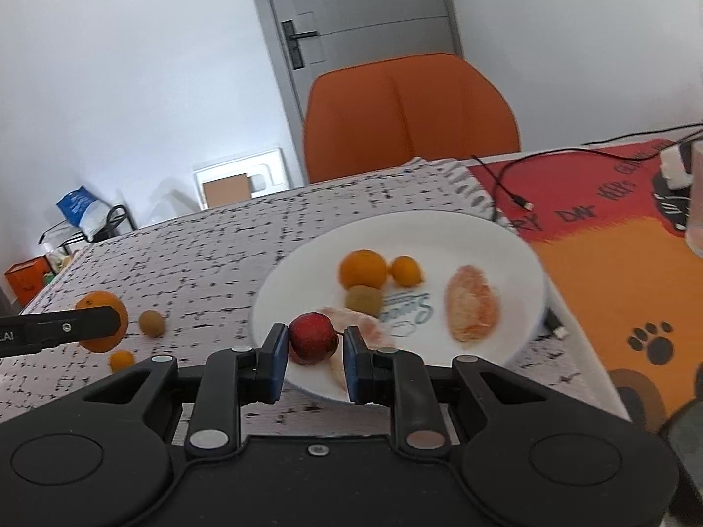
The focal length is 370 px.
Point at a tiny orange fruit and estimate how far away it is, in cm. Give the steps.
Position in the image: (405, 269)
Opposite edges: (397, 257), (415, 286)
Span in the image = √((415 − 397)² + (286 − 257)²) = 34 px
Real span ≈ 2.7 cm
Distance from the camera = focal length × real span ÷ span in the image = 370 × 2.7 ÷ 34 = 29.4 cm
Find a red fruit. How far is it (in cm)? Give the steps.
Position in the image: (311, 334)
Opposite edges: (312, 312), (314, 363)
Span in the image = √((314 − 312)² + (363 − 312)²) = 51 px
Real span ≈ 1.9 cm
Distance from the camera = focal length × real span ÷ span in the image = 370 × 1.9 ÷ 51 = 13.8 cm
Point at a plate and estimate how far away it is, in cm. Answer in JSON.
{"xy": [443, 241], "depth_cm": 30.3}
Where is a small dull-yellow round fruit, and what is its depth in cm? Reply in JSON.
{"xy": [152, 323], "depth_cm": 31.3}
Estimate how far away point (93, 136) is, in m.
1.702
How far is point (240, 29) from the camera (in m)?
1.475
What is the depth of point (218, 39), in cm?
149.6
